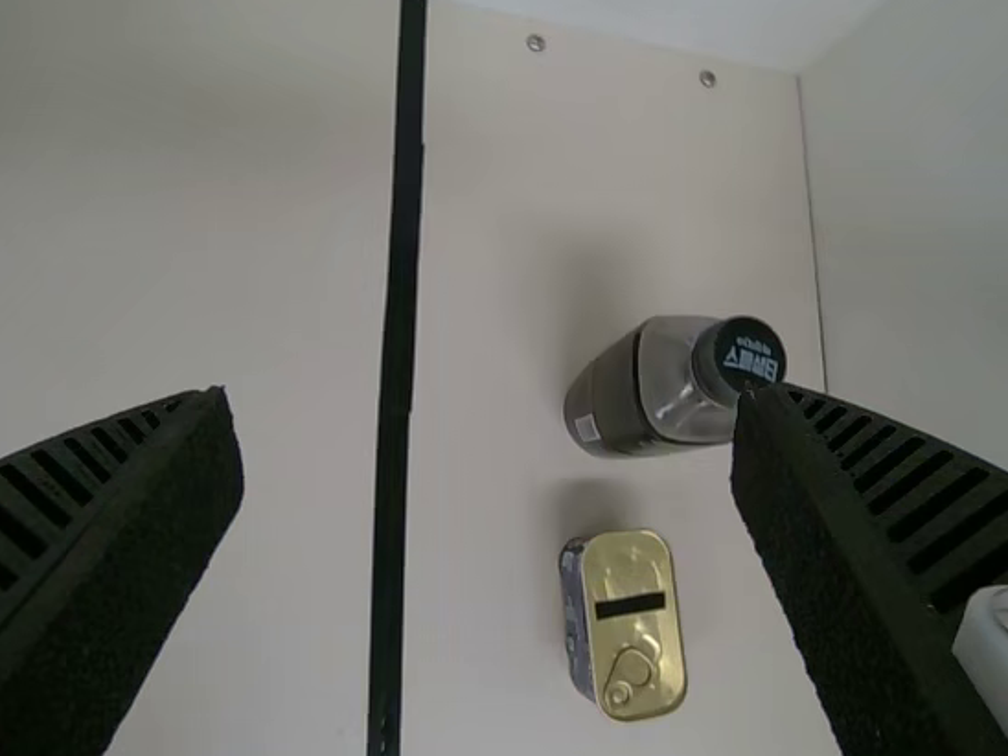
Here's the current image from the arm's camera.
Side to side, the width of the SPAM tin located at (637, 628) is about 6.5 centimetres.
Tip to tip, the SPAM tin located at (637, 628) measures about 10.0 centimetres.
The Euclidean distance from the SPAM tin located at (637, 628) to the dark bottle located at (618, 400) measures 13.2 centimetres.
